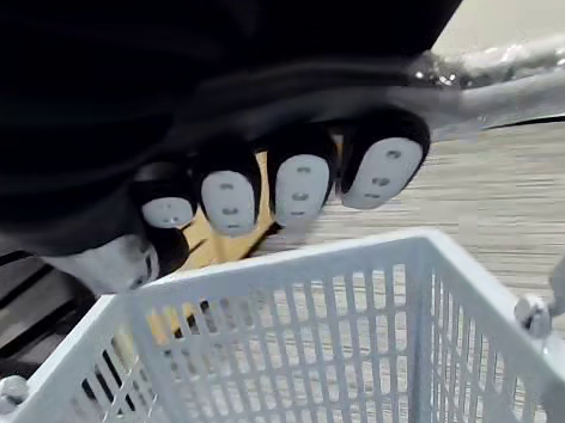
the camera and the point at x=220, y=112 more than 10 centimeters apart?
nope

